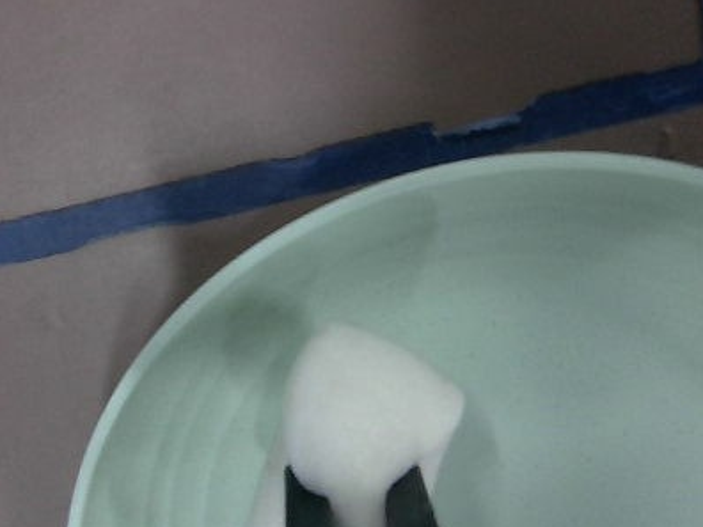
<question>The surface at (x=316, y=174) — depth?
A. 187 mm B. 410 mm</question>
<answer>A</answer>
<question>Depth to the surface at (x=544, y=325), please.
A. 193 mm B. 314 mm</question>
<answer>A</answer>
<question>Less than 150 mm from the camera: is that where the surface at (x=274, y=339) is?
A. Yes B. No</question>
<answer>B</answer>
<question>depth of the surface at (x=174, y=181)
A. 380 mm B. 92 mm C. 187 mm D. 45 mm</question>
<answer>C</answer>
